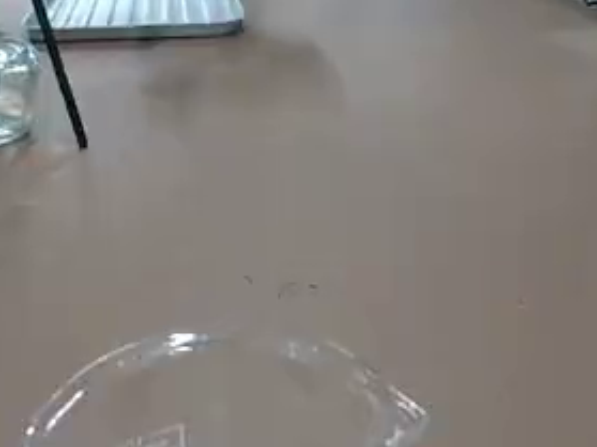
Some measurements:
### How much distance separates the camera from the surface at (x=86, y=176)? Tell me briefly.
In camera coordinates, the surface at (x=86, y=176) has a depth of 0.436 m.

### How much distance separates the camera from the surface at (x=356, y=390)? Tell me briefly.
In camera coordinates, the surface at (x=356, y=390) has a depth of 0.174 m.

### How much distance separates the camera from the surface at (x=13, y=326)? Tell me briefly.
In camera coordinates, the surface at (x=13, y=326) has a depth of 0.306 m.

